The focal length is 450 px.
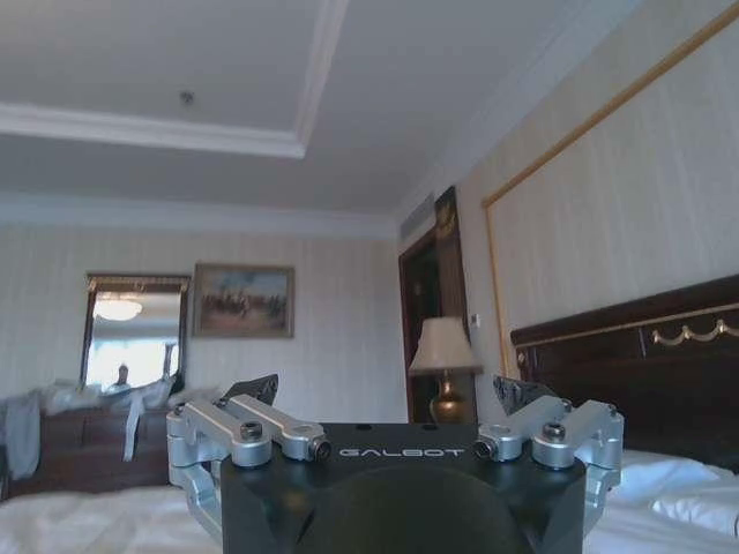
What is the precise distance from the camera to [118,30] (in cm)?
208.7

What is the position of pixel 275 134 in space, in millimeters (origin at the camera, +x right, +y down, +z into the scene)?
(-595, -976, 3003)

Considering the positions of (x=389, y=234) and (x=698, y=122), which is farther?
(x=389, y=234)

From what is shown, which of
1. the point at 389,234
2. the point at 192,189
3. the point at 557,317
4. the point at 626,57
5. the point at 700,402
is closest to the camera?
the point at 700,402

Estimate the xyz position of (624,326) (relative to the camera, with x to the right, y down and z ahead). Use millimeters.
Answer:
(948, 166, 1638)

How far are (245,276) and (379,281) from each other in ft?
3.864

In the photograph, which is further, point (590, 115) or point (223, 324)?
point (223, 324)

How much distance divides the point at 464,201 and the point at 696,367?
5.986ft

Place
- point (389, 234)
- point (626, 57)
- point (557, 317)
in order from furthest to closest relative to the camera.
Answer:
point (389, 234), point (557, 317), point (626, 57)

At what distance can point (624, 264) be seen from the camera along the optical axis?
1.712m

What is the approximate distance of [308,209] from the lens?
4.018 metres

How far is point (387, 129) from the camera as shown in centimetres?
285.7

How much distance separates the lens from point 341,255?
13.352ft

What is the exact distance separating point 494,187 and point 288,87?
1318 mm

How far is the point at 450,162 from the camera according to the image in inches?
123.72

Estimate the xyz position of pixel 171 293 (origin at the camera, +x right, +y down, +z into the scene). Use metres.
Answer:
(-1.530, 0.104, 3.565)

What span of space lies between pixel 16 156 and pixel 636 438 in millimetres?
3696

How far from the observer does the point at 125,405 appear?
292.2 centimetres

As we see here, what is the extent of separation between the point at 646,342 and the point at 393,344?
2.579 m

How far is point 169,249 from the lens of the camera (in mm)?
3675

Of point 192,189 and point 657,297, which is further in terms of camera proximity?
point 192,189

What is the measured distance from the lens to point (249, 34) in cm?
215.0

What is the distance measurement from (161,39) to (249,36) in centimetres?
42.7
